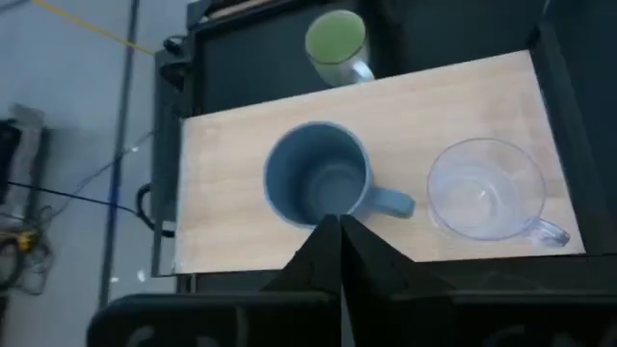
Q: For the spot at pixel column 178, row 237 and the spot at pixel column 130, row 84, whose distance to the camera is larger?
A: The spot at pixel column 130, row 84.
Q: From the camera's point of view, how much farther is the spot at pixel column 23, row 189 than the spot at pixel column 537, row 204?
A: About 1.56 m.
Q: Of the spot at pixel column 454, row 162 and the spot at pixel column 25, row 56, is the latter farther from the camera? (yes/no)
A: Yes.
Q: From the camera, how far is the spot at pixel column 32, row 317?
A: About 1.65 m.
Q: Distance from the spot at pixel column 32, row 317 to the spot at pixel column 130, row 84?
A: About 1.39 m.
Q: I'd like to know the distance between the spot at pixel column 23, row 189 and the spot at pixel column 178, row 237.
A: About 2.13 m.
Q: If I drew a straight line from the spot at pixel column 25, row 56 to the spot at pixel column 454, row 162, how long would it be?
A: About 3.14 m.
